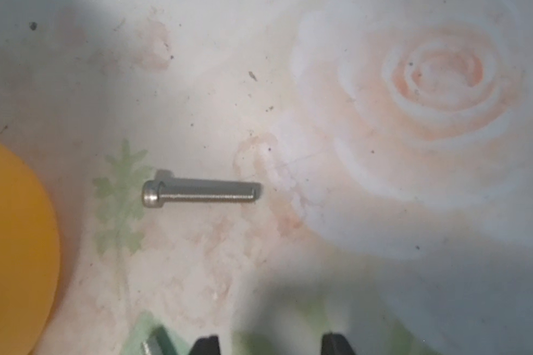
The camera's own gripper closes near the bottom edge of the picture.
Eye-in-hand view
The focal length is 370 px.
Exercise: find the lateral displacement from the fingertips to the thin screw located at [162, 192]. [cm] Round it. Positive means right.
-3
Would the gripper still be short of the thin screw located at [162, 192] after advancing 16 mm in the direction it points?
yes
